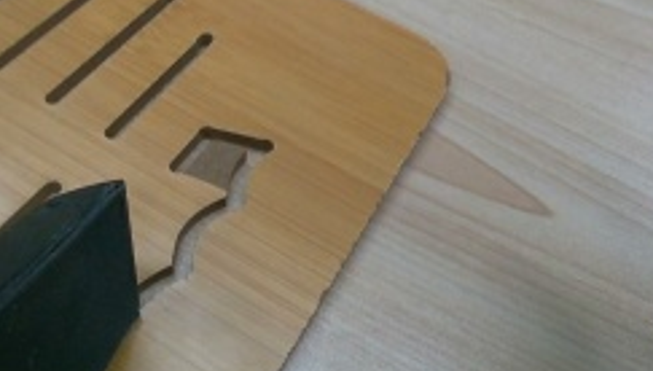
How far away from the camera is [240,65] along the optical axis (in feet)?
0.429

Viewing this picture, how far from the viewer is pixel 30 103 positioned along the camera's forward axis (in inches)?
4.69

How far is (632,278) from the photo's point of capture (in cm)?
11.8

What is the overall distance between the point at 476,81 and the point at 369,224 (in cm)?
5.0

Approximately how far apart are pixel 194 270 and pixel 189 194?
0.015m

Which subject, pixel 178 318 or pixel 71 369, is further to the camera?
pixel 178 318

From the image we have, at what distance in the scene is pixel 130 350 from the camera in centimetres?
9.7

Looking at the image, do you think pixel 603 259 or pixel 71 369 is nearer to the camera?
pixel 71 369

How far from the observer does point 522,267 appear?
11.6cm

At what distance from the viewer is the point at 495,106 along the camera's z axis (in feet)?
0.451

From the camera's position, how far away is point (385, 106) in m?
0.129

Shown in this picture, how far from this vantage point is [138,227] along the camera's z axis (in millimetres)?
109

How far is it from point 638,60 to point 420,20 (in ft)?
0.197

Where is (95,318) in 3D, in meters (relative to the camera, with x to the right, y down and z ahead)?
(-0.029, 0.017, 0.074)

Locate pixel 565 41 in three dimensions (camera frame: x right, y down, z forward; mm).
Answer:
(64, -39, 152)

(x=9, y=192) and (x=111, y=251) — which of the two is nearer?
(x=111, y=251)

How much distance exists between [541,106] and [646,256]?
4.2 centimetres

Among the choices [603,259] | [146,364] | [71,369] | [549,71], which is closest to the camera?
[71,369]

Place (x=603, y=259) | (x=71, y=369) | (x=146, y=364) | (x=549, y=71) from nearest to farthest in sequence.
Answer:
(x=71, y=369)
(x=146, y=364)
(x=603, y=259)
(x=549, y=71)

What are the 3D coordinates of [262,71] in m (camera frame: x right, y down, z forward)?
(-0.014, -0.026, 0.131)

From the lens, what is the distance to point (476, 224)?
12.0 centimetres

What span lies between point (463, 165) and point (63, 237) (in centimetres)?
8.5
